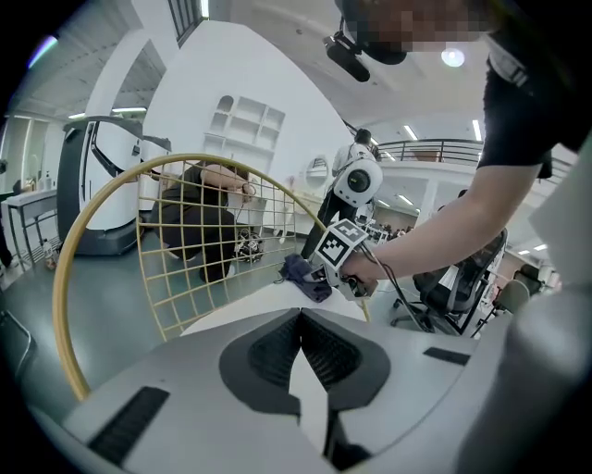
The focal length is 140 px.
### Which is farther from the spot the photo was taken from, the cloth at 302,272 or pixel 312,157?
pixel 312,157

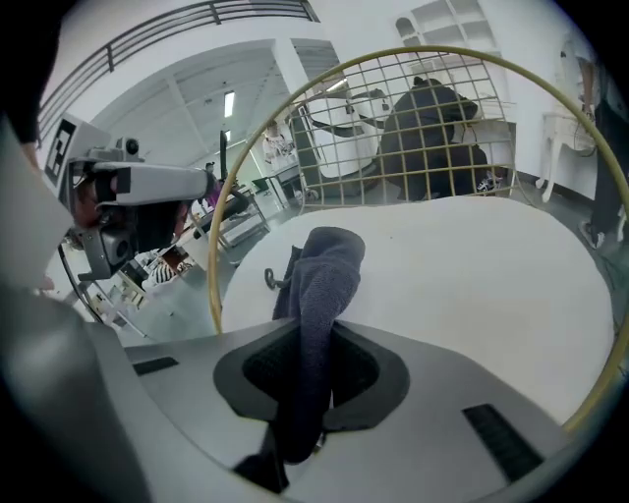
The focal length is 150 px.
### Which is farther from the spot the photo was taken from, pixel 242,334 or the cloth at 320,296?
cloth at 320,296

